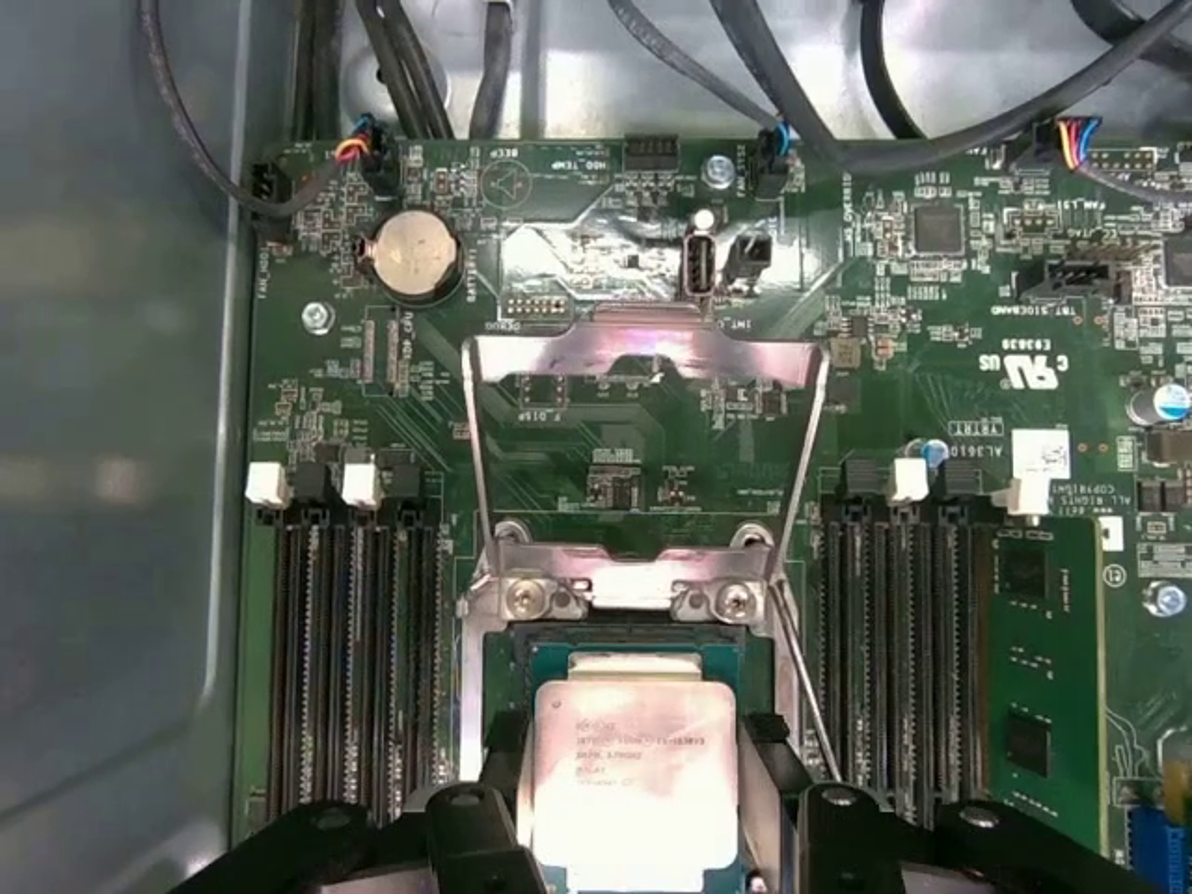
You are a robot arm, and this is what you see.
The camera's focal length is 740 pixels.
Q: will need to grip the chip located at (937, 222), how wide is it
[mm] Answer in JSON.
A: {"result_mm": 11}
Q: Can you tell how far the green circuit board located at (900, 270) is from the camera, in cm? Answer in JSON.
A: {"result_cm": 17.2}
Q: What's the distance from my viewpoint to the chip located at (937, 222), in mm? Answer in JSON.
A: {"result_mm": 173}
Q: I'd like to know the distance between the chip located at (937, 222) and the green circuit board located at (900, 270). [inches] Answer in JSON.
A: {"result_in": 0.6}
